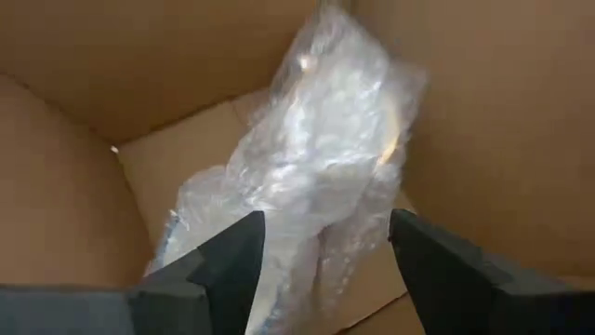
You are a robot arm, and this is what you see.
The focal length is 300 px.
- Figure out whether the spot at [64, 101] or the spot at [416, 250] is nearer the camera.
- The spot at [416, 250].
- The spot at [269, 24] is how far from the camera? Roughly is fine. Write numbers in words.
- Two hundred sixty-six millimetres.
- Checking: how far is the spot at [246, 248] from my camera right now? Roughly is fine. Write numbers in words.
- Seventy-nine millimetres.
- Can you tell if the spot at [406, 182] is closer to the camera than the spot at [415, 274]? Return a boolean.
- False
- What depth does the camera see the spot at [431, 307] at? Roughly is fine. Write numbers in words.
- Eighty millimetres.
